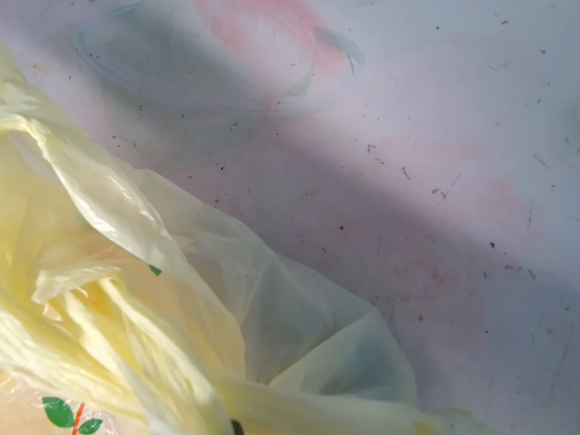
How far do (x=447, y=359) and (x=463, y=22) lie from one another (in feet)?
0.804

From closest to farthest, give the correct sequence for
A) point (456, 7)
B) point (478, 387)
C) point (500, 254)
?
point (478, 387)
point (500, 254)
point (456, 7)

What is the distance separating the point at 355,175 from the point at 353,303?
0.090 metres

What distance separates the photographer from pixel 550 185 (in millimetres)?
283

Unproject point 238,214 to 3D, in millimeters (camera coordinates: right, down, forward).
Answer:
(-41, -1, 275)

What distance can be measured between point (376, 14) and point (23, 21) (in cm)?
35.8

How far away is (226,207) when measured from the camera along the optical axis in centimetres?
27.7

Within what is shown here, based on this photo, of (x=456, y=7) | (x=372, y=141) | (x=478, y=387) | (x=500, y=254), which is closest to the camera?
(x=478, y=387)

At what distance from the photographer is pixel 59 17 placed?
1.122ft

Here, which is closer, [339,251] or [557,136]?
[339,251]

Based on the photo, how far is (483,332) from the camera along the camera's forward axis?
0.826 feet

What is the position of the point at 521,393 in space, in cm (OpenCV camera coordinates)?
(13.5, 10.0, 24.1)

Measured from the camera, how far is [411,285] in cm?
26.0

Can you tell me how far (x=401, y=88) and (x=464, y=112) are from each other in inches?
1.86

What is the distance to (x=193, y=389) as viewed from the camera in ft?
0.257

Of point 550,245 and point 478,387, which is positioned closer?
point 478,387

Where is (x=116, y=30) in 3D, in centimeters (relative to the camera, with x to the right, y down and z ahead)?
(-17.4, -17.6, 33.4)

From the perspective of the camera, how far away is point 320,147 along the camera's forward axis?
29.2 cm

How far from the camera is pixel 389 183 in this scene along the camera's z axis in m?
0.283

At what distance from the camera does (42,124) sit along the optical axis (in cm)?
10.3

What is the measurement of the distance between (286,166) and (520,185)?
0.158 m

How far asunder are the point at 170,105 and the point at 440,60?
221mm

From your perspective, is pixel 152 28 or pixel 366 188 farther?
pixel 152 28
